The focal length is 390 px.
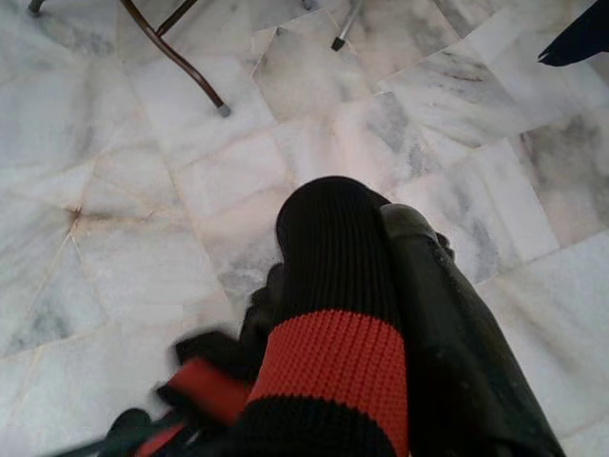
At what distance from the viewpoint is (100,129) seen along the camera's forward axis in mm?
895

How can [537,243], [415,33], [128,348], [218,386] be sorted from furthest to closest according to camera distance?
1. [415,33]
2. [537,243]
3. [128,348]
4. [218,386]

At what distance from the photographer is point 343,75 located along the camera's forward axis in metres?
1.025

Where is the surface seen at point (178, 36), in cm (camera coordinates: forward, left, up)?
(102.6, 34.0, 50.6)

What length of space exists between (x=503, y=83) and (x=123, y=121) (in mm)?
1006

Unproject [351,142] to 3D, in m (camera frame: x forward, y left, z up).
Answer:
(0.945, -0.112, 0.205)

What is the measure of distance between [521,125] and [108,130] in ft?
3.405

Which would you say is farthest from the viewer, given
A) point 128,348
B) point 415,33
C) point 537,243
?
point 415,33

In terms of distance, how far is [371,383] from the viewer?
0.069 m

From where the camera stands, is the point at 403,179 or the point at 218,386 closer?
the point at 218,386

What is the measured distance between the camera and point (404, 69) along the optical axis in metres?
1.058

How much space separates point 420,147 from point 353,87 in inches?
9.36

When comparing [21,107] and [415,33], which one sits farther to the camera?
[415,33]

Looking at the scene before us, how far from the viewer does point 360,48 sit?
1.073m

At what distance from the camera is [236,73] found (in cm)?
99.3

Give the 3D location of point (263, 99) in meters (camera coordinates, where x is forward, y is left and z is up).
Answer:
(0.968, 0.107, 0.318)

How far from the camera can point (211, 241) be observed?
815mm

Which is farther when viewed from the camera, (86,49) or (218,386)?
(86,49)

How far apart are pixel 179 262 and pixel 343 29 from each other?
0.759m

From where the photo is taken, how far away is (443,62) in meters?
1.082

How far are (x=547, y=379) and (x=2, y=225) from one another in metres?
1.157

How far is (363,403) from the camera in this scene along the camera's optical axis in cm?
6.7

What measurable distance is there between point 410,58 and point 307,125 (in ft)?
1.253
